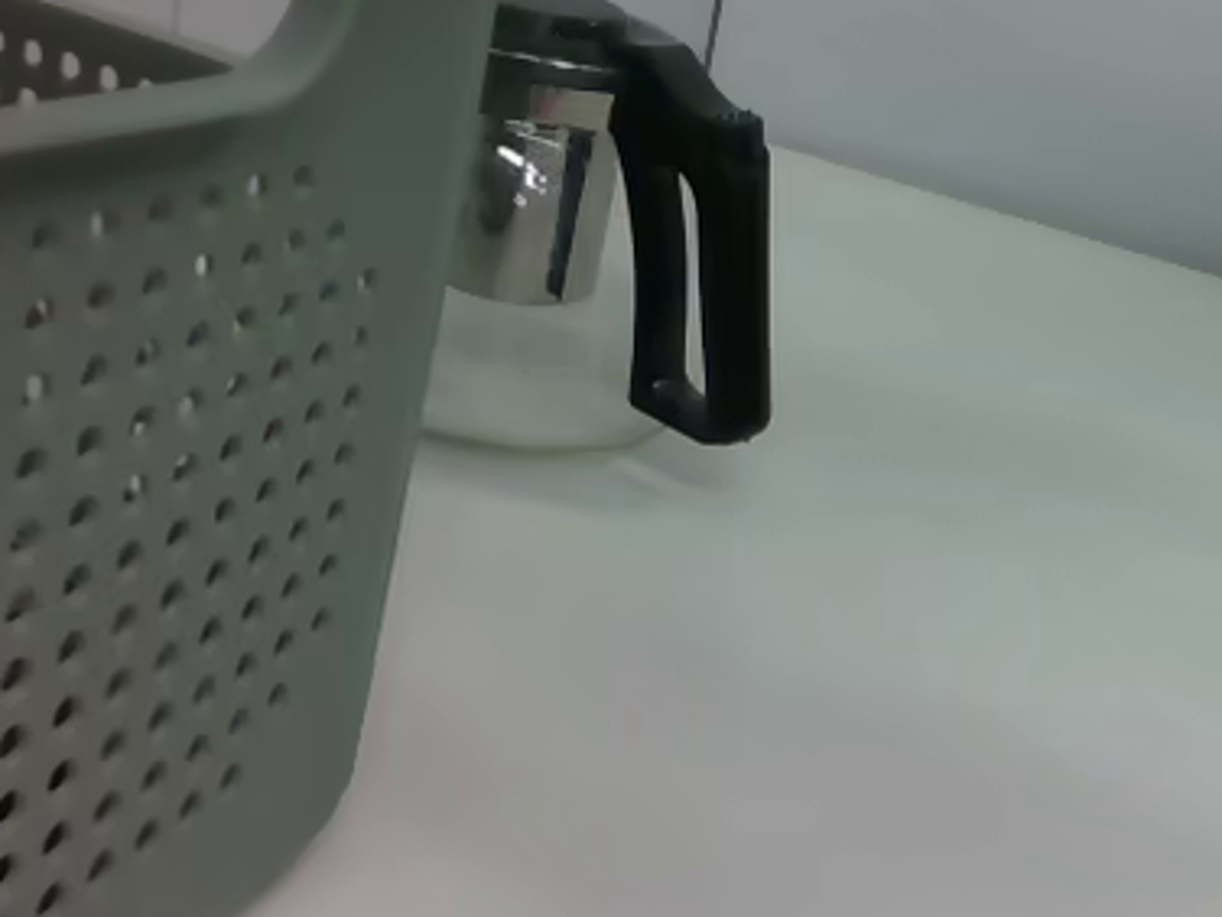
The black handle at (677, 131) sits 20.4 in from the camera.
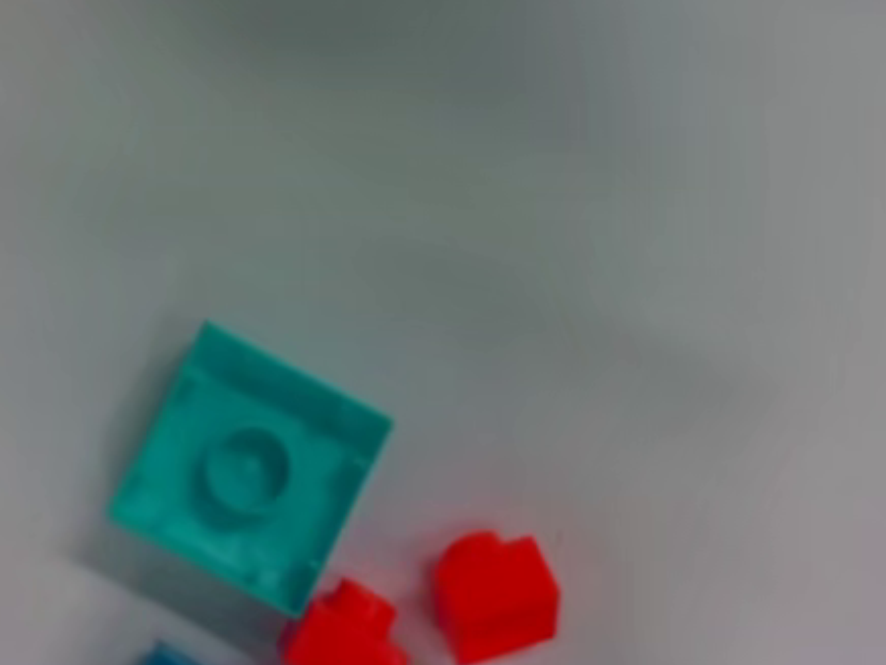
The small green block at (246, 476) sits 7.3 in from the camera.
